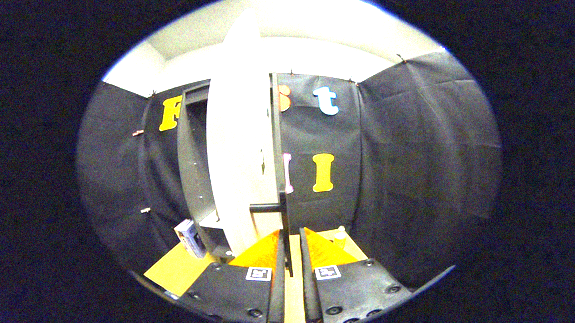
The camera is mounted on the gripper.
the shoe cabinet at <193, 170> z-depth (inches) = 19.3
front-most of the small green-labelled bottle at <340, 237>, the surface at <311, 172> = small green-labelled bottle at <340, 237>
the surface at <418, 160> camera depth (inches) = 22.9
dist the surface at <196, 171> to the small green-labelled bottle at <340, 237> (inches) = 29.0
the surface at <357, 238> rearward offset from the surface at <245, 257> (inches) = 40.6
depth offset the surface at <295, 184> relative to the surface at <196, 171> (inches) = 20.0
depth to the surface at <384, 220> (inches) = 33.0
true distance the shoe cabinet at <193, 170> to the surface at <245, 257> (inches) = 21.2
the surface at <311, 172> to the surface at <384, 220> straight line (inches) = 26.9
